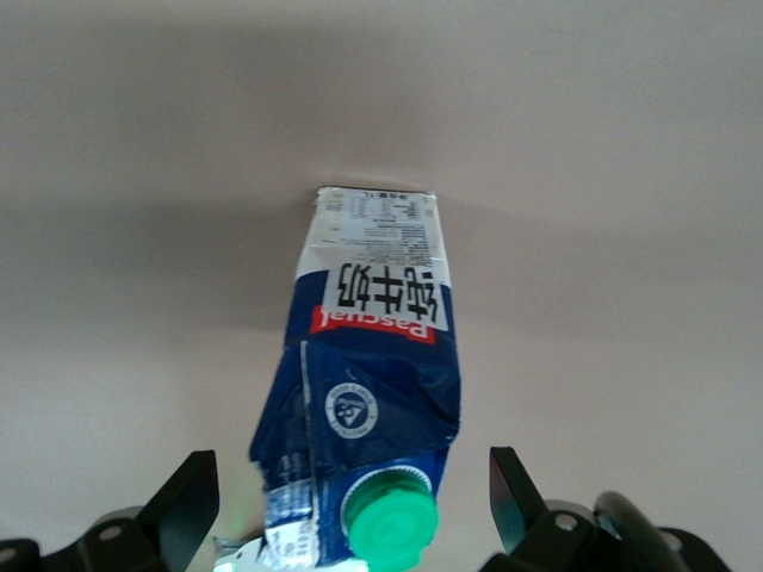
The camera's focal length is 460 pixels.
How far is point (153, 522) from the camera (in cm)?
11.3
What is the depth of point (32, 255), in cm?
31.7
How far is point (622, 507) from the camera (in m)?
0.115
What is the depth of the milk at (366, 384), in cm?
15.4
